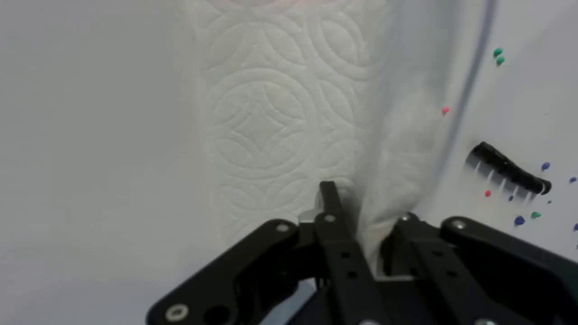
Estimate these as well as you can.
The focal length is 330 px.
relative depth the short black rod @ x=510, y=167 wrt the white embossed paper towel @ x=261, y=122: 5.1 cm
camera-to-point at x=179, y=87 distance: 15.7 cm
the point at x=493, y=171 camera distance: 21.8 cm
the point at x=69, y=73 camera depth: 14.5 cm
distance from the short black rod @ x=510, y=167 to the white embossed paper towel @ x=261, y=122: 16.4 cm
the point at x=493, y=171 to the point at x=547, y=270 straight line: 13.9 cm
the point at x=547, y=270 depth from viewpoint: 9.6 cm
